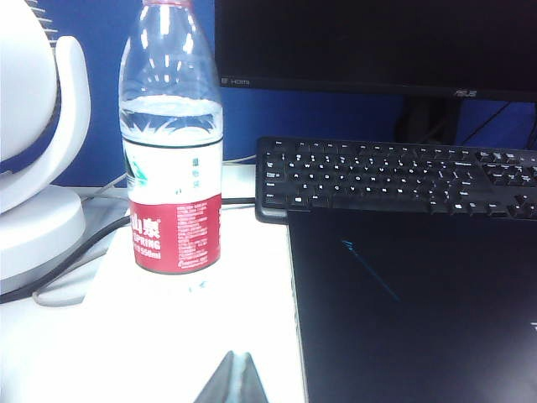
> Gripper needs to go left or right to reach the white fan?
left
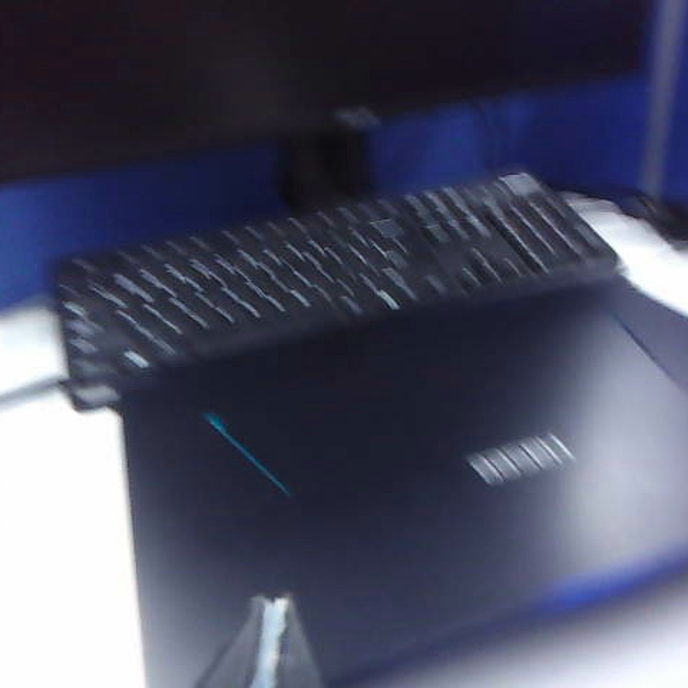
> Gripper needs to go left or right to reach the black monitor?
left
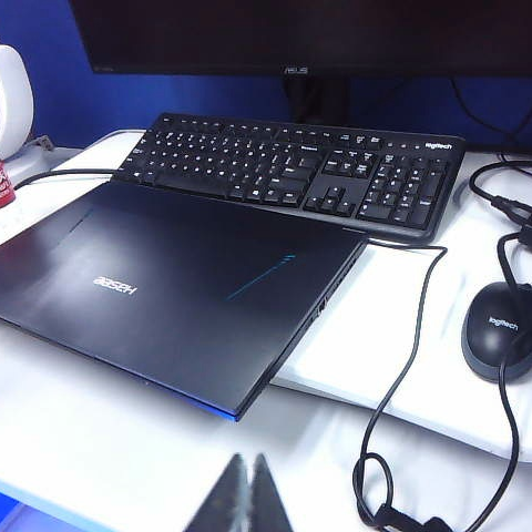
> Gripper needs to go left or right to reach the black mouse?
right
